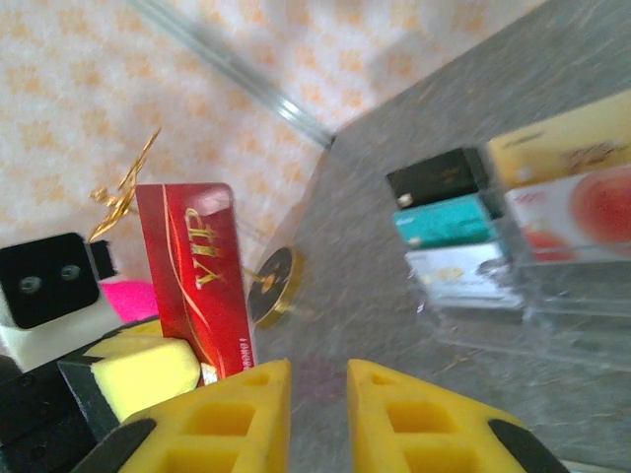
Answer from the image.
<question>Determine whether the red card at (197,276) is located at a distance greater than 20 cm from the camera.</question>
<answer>no</answer>
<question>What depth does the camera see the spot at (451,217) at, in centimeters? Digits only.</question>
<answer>29.0</answer>
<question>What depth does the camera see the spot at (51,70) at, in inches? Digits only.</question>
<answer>26.0</answer>
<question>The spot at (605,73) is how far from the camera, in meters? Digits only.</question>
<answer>0.350</answer>
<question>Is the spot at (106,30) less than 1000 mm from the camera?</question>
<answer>yes</answer>
